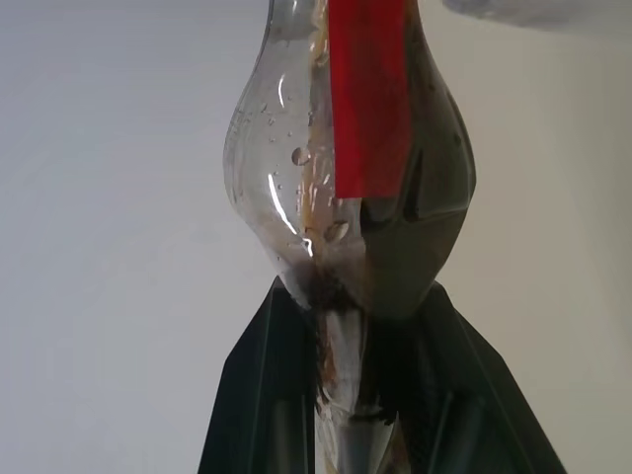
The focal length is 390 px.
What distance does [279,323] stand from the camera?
0.067 m

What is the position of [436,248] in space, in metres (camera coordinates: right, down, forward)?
(0.021, 0.002, 0.066)

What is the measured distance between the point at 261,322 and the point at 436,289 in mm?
34

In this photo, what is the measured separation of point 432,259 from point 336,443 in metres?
0.045

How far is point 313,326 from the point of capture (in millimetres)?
68

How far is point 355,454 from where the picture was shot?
0.081 m

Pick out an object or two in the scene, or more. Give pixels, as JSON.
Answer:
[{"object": "bottle", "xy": [346, 197]}]

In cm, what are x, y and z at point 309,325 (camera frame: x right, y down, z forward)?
(-0.1, 1.5, 6.9)

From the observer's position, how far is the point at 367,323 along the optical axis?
0.066 metres

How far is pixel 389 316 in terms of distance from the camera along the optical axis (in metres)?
0.066

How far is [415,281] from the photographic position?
2.60 inches

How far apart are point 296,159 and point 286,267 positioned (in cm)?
1.8

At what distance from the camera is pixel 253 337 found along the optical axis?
0.066 m

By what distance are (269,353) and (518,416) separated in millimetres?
41

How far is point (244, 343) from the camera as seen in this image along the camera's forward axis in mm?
65
